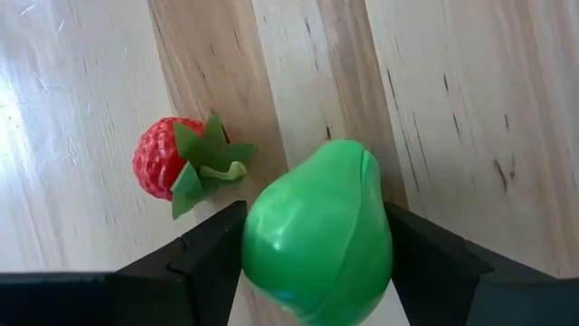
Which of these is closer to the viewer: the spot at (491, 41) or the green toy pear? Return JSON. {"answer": "green toy pear"}
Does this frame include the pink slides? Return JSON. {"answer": false}
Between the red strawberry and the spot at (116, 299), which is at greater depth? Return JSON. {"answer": "red strawberry"}
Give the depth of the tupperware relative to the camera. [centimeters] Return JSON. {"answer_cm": null}
